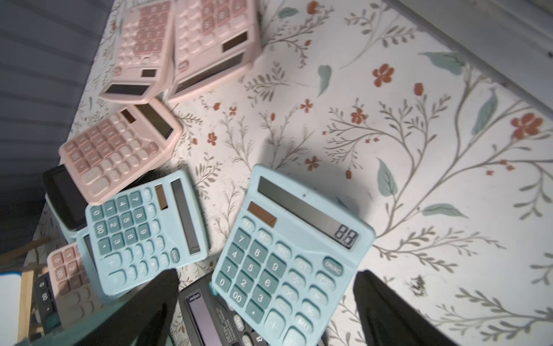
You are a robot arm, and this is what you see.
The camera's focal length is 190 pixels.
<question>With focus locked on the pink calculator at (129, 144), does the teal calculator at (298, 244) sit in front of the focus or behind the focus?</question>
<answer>in front of the focus</answer>
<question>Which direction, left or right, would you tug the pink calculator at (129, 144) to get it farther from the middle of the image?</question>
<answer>left</answer>
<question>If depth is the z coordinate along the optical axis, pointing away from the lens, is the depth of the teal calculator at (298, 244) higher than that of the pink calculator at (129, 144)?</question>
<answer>no</answer>
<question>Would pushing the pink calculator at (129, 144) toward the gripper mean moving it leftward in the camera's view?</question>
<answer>no</answer>
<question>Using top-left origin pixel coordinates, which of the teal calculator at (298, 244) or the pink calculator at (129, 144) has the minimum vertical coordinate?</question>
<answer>the pink calculator</answer>
